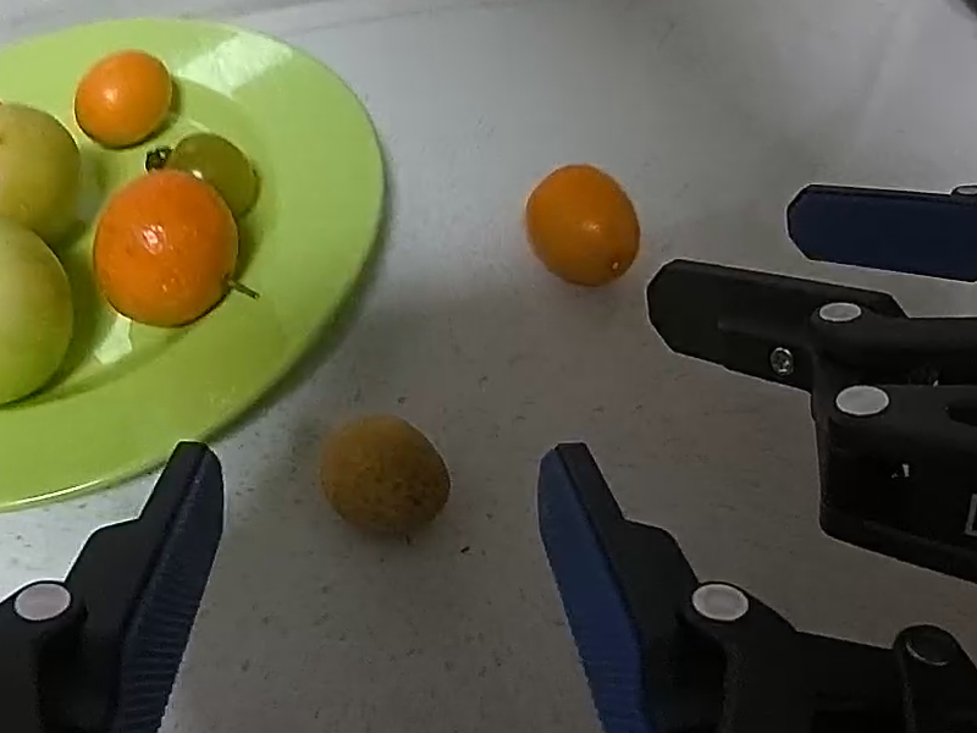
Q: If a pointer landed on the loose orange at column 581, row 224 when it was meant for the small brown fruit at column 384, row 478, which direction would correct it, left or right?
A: Left
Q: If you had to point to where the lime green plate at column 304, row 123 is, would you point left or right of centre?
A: Left
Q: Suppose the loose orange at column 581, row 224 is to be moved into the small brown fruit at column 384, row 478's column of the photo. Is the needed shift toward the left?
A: Yes
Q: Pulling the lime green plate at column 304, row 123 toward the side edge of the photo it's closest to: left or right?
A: Left
